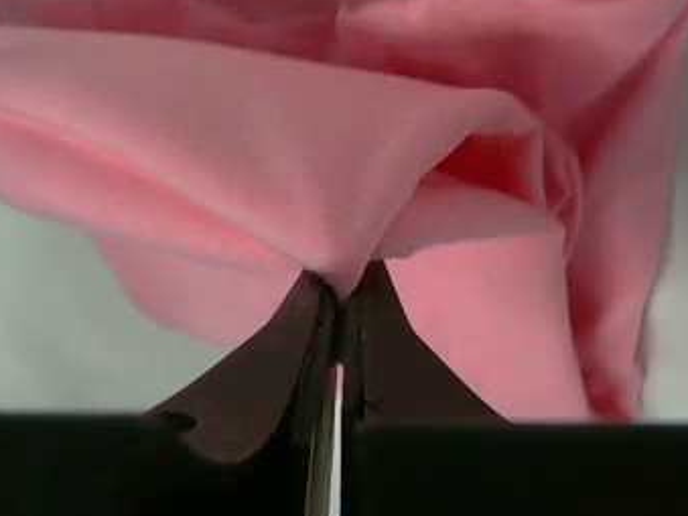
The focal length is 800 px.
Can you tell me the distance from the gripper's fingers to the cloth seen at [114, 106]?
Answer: ~2.7 inches.
